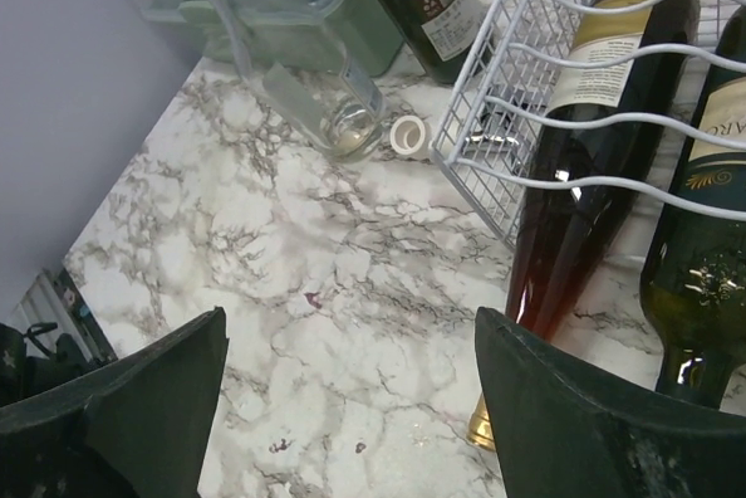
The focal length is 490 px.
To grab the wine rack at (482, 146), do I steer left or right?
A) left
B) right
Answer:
B
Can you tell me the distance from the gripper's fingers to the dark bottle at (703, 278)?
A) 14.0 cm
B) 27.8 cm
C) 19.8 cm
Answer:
C
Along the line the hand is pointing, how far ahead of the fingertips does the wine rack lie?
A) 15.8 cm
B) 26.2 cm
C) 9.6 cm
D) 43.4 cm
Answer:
B
